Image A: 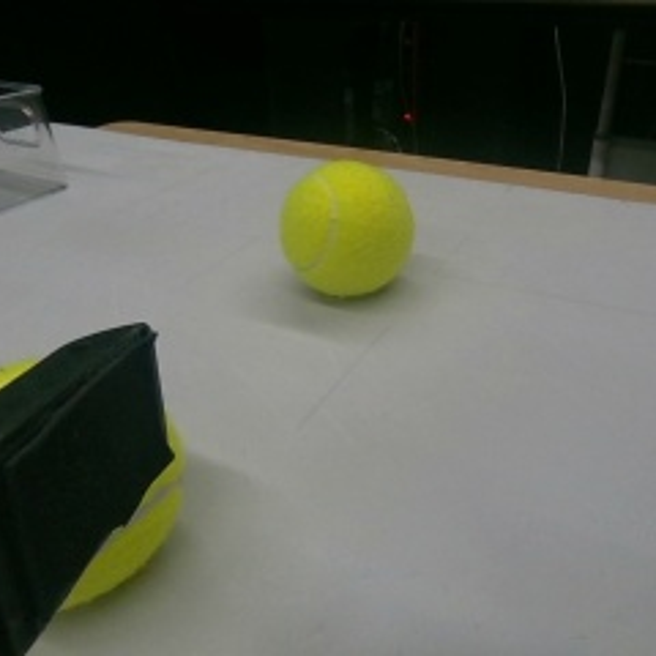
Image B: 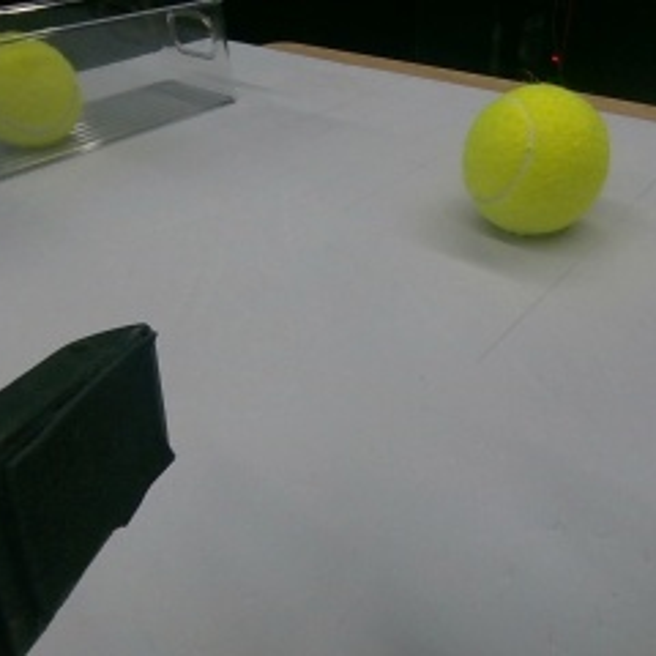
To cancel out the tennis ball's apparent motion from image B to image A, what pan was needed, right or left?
left
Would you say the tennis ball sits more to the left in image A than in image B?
yes
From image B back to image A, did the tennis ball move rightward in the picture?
no
